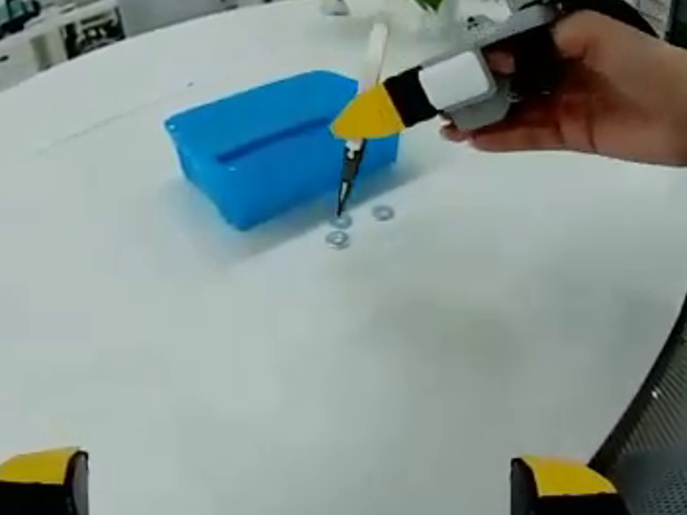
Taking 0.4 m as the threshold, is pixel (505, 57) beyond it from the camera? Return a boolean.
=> false
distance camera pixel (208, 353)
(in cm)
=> 21.1 cm
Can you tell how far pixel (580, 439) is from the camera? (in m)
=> 0.170 m
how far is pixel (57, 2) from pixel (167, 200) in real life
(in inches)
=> 207.8 in
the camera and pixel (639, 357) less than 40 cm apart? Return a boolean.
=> true
